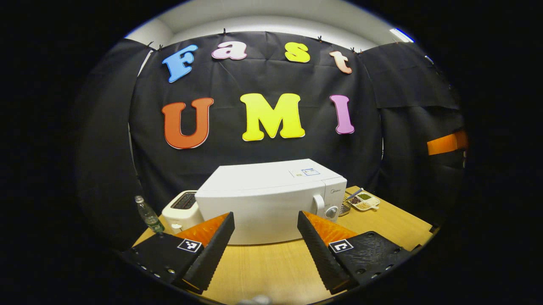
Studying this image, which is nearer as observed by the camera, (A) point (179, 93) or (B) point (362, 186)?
(A) point (179, 93)

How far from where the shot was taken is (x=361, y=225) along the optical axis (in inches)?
14.09

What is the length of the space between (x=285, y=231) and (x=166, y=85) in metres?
0.970

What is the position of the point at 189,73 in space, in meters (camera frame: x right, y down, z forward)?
(-0.461, -0.533, 0.536)

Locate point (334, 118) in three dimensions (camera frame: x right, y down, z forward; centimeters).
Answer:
(38.1, -24.7, 71.6)

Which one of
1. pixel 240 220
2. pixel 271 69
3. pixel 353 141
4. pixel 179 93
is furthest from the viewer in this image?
pixel 353 141

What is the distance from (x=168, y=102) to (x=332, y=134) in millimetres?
961

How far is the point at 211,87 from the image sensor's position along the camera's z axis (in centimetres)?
58.8

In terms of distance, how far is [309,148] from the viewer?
716mm

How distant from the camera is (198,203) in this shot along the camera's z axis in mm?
266

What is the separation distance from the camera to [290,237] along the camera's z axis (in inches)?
13.28

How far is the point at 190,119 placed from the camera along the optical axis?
579 millimetres

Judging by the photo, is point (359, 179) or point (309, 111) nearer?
point (309, 111)

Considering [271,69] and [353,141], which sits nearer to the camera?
[271,69]

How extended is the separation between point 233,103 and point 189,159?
0.388 metres

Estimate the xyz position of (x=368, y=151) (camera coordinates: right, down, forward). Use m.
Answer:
(0.691, -0.031, 0.780)

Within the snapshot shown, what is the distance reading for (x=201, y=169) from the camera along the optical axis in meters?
0.610

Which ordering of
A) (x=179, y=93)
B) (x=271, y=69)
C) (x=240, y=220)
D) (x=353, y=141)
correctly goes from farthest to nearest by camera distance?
(x=353, y=141) > (x=271, y=69) > (x=179, y=93) > (x=240, y=220)

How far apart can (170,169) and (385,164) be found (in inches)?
55.00

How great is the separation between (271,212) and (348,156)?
697mm

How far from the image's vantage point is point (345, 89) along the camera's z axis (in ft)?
2.337

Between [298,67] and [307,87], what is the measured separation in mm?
175

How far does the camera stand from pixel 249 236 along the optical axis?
0.314 metres
